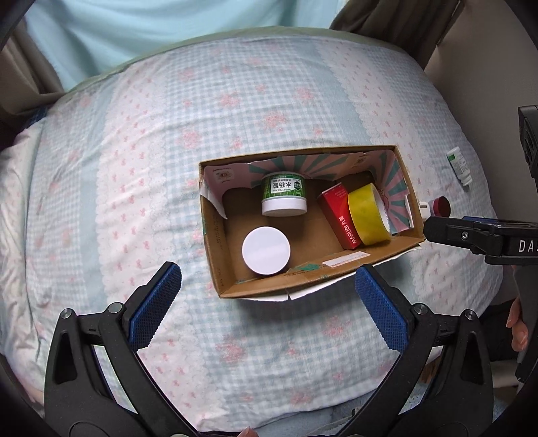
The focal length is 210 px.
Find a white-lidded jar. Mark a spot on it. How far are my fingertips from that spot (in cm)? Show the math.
Where the fingertips would meet: pixel (268, 259), depth ~ 13.1 cm
White-lidded jar: pixel (266, 250), depth ~ 28.8 cm
Ahead = object depth - fingertip depth = 28.8 - 13.1 = 15.7 cm
Right of the fingertips ~ -0.3 cm
Down from the fingertips ~ 2.9 cm
Straight-line distance = sqrt(ahead**2 + right**2 + down**2) = sqrt(15.7**2 + (-0.3)**2 + 2.9**2) = 16.0 cm
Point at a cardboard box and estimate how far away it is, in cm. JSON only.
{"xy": [219, 255], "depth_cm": 25.6}
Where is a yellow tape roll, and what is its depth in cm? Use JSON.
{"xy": [368, 215], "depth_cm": 27.6}
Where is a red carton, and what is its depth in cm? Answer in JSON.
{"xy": [340, 215], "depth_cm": 31.5}
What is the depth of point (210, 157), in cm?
36.4
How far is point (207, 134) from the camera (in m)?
0.376
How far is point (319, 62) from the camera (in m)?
0.453
